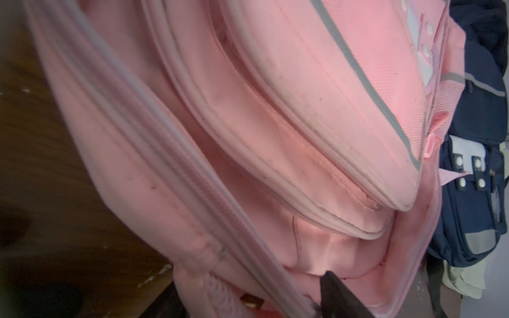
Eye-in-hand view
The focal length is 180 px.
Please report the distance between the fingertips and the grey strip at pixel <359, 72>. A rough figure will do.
The grey strip at pixel <359, 72> is located 4 in from the end effector's fingertips.
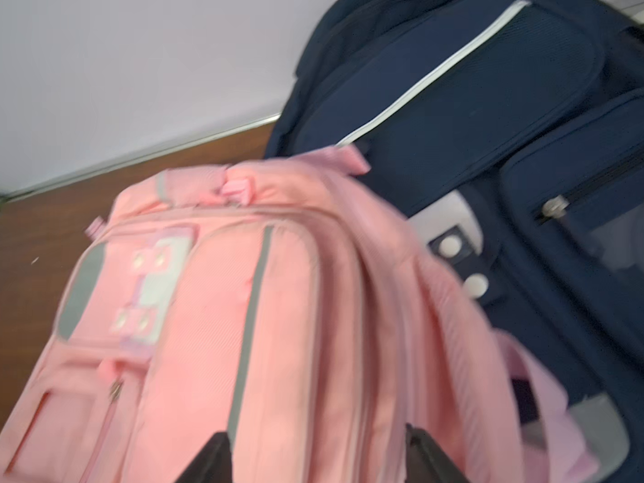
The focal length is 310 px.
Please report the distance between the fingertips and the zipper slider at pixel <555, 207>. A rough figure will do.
The zipper slider at pixel <555, 207> is located 10 in from the end effector's fingertips.
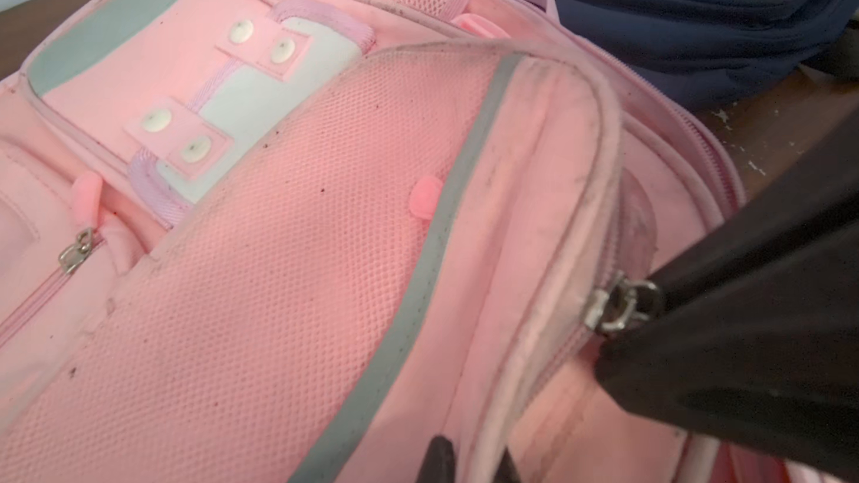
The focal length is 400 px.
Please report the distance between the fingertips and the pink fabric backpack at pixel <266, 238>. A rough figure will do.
The pink fabric backpack at pixel <266, 238> is located 3 in from the end effector's fingertips.
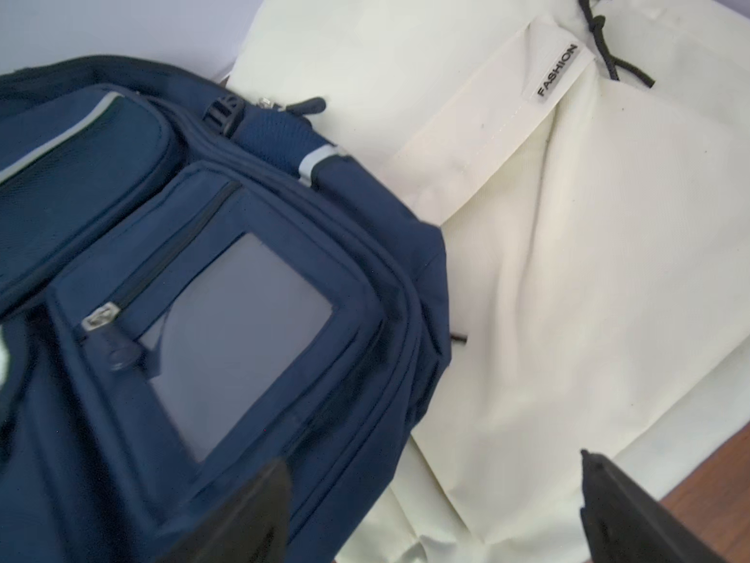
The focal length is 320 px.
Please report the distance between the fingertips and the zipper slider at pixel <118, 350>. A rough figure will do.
The zipper slider at pixel <118, 350> is located 7 in from the end effector's fingertips.
